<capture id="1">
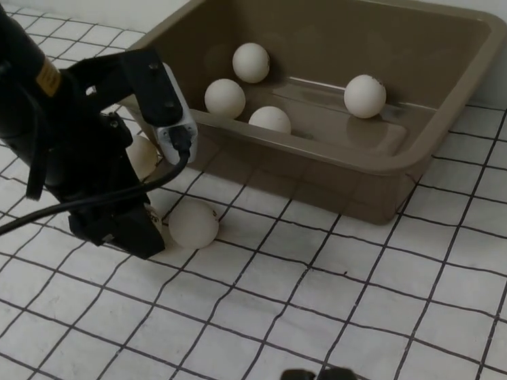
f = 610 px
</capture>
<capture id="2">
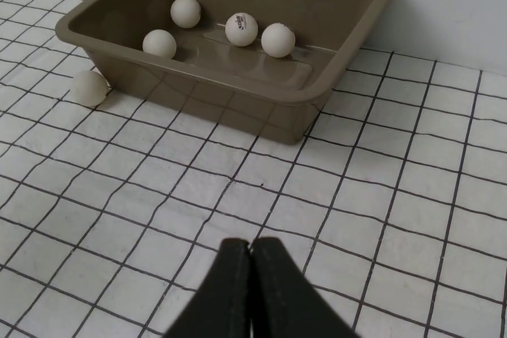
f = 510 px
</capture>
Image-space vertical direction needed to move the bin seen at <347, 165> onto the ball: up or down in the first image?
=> Up.
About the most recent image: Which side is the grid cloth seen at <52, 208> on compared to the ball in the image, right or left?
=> Left.
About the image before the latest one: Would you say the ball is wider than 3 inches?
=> No.
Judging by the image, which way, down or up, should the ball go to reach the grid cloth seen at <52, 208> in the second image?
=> Down.
